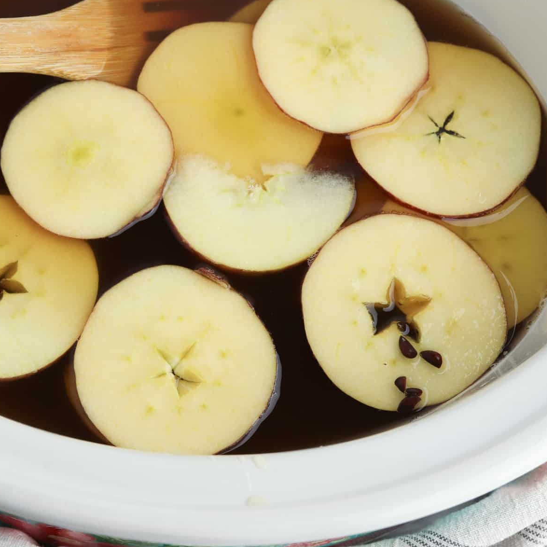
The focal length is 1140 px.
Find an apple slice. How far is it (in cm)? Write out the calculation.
Location: (175, 364)
Edge pixels: (78, 342), (277, 387)
Apparent size = √((277 - 78)² + (387 - 342)²) = 204 px
Actual size ≈ 7.0 cm
Depth = focal length × actual size / apparent size = 1140 × 7.0 / 204 = 39.1 cm
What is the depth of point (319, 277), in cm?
40.8
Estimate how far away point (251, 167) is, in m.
0.436
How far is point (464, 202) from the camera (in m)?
0.430
